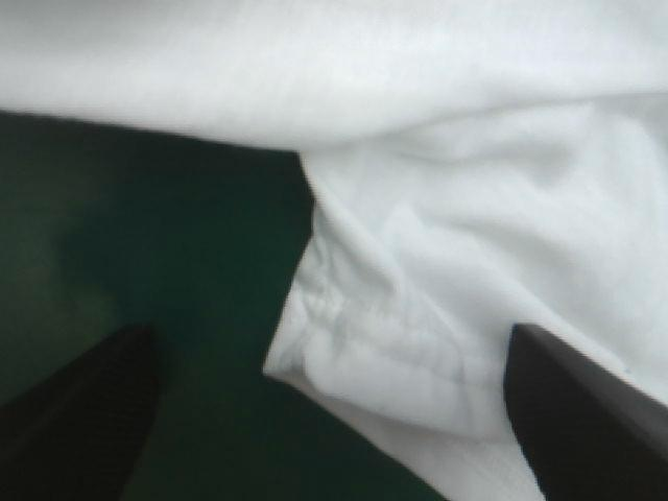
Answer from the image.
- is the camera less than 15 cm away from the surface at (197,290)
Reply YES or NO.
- YES.
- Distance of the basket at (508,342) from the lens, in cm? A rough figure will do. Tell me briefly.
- I can't see the basket here.
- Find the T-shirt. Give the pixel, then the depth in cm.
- (397,344), 11 cm
